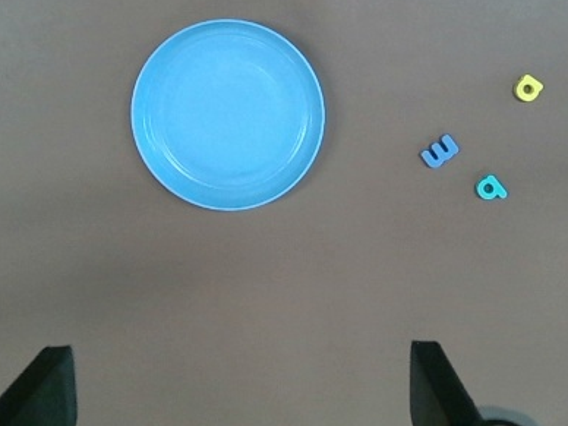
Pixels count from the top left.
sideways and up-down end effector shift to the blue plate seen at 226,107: left 4.8cm / up 5.8cm
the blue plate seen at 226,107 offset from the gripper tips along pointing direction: 43.9cm
